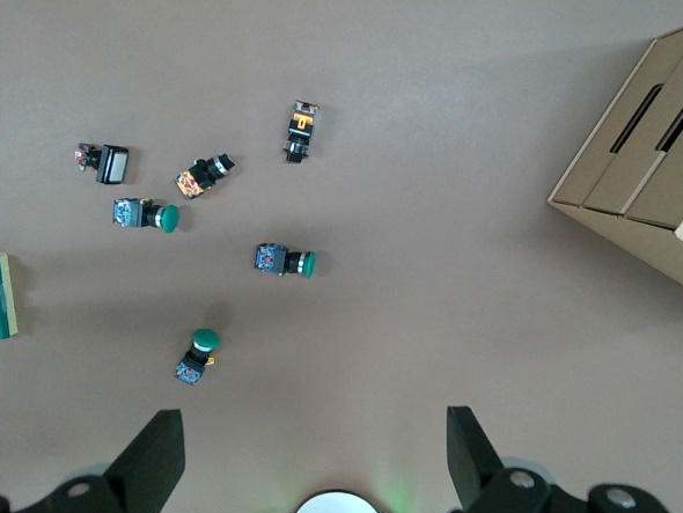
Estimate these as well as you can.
As far as I can tell, the spot at pixel (519, 137) is 0.59m from the camera.
The spot at pixel (623, 353) has a depth from the camera of 0.66m.
Comparing how far the spot at pixel (603, 227) and the spot at pixel (476, 341) are from the camera, the nearer is the spot at pixel (603, 227).
distance from the spot at pixel (623, 353) to the spot at pixel (519, 137) is roughly 0.36m
